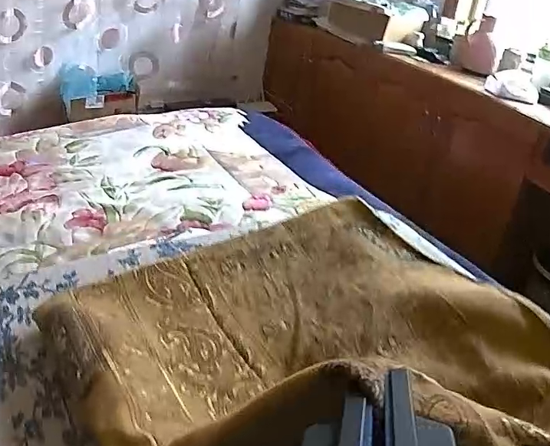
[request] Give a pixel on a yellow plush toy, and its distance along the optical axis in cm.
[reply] Yellow plush toy not found.
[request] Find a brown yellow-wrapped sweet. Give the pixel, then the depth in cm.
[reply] Not visible.
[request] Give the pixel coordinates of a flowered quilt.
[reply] (31, 199)
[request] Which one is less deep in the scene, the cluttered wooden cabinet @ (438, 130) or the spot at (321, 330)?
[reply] spot at (321, 330)
